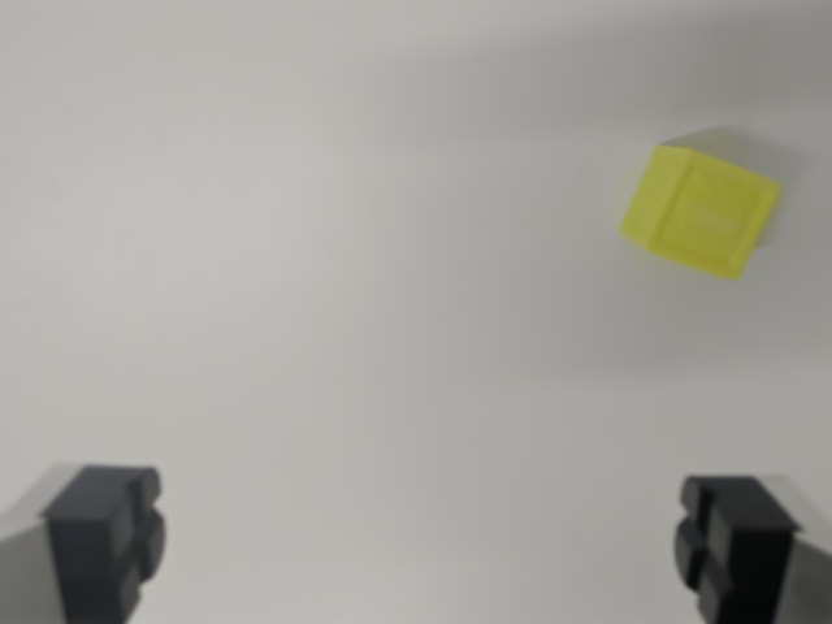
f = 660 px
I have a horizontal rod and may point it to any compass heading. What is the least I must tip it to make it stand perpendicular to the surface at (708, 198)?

87°

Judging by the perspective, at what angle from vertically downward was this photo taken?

17°

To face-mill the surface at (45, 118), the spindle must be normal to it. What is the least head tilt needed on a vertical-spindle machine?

0°

